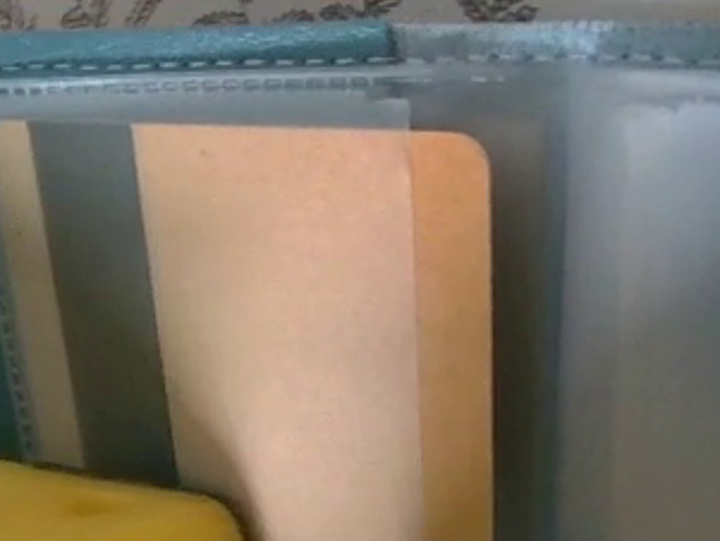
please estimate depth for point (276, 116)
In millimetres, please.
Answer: It's 84 millimetres away.
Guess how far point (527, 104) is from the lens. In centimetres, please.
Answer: Roughly 8 centimetres from the viewpoint.
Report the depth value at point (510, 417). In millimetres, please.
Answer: 85 millimetres, roughly.
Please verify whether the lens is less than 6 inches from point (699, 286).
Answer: yep
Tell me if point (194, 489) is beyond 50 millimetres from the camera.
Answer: yep
